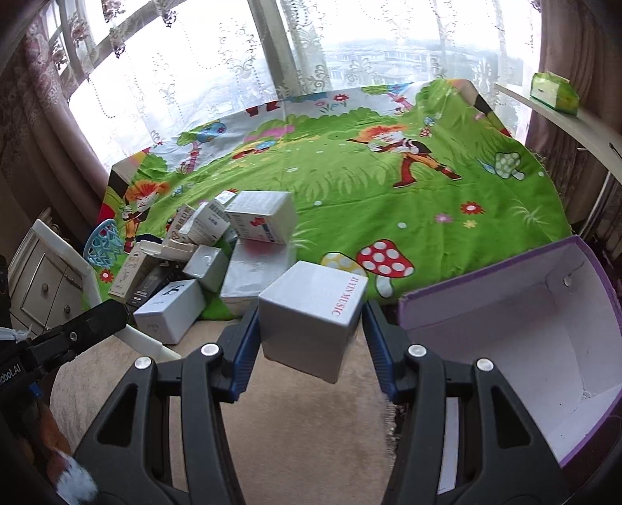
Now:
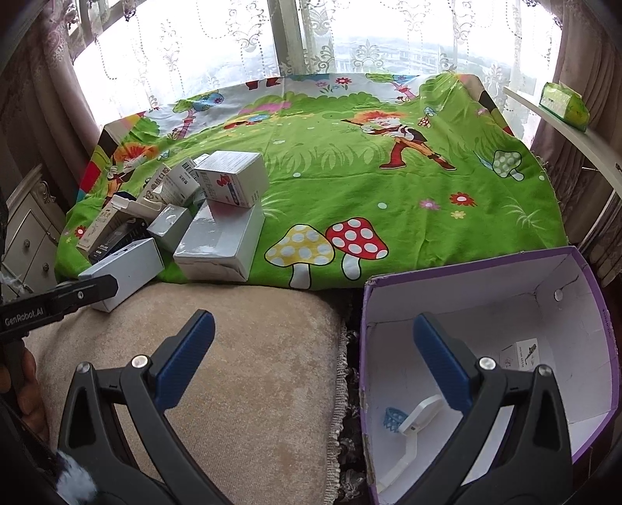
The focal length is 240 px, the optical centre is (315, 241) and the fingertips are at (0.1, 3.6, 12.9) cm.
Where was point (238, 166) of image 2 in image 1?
[271, 208]
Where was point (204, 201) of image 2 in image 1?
[237, 239]
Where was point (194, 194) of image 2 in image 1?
[225, 233]
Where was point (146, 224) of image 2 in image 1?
[180, 266]
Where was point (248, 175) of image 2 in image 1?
[282, 215]
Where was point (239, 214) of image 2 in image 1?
[276, 251]
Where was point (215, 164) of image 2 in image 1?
[246, 206]
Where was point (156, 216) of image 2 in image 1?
[190, 258]
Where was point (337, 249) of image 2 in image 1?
[369, 272]
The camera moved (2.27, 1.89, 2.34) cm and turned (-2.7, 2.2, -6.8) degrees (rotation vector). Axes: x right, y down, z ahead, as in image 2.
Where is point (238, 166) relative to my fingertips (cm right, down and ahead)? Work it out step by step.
Same point in image 1: (271, 208)
Lens distortion: too large to triangulate
Depth by eye ≈ 20.0 cm
Right of the camera ≈ -6.9 cm
Down from the camera ≈ -6.7 cm
From the fingertips = (right, down, depth) - fingertips = (-6.9, -6.7, 20.0) - (0.1, 3.6, 12.9) = (-7.0, -10.3, 7.1) cm
Between the fingers? no
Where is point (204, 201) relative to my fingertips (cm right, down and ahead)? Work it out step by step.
Same point in image 1: (237, 239)
Lens distortion: too large to triangulate
Depth by eye ≈ 25.2 cm
Right of the camera ≈ -12.7 cm
Down from the camera ≈ -4.6 cm
From the fingertips = (right, down, depth) - fingertips = (-12.7, -4.6, 25.2) - (0.1, 3.6, 12.9) = (-12.8, -8.2, 12.3) cm
Between the fingers? no
